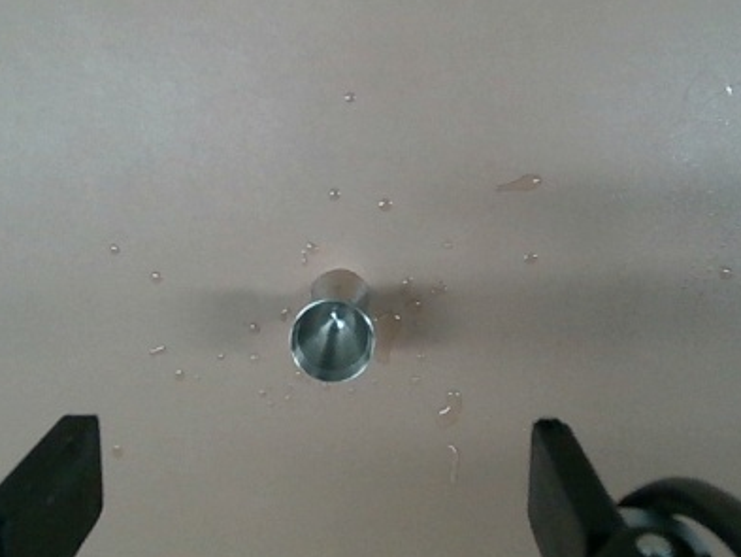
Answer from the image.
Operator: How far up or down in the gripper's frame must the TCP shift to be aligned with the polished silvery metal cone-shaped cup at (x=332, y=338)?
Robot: 4.9 cm down.
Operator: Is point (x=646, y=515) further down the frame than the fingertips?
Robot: Yes.
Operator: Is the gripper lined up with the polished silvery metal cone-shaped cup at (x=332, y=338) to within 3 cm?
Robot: No.
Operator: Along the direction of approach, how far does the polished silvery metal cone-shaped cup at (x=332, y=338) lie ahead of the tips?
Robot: About 24.9 cm.
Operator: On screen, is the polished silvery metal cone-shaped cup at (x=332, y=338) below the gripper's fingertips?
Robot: No.
